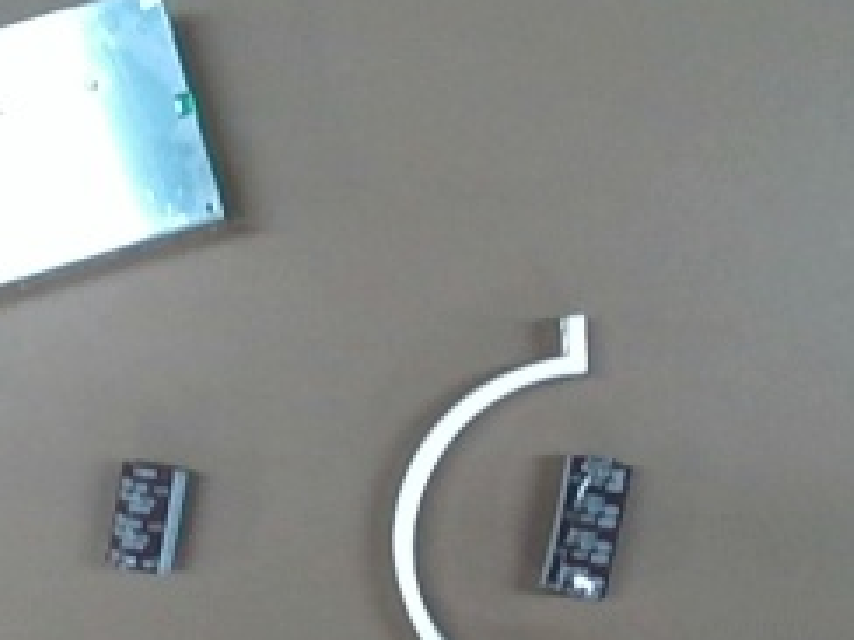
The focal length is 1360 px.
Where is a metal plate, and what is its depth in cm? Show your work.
Pixel: (40, 141)
Edge pixels: (9, 29), (81, 259)
Size in the image = √((81 − 9)² + (259 − 29)²) = 241 px
Actual size ≈ 9.8 cm
Depth = focal length × actual size ÷ size in the image = 1360 × 9.8 ÷ 241 = 55.3 cm
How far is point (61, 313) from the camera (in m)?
0.612
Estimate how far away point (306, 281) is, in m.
0.610
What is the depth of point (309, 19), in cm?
59.5
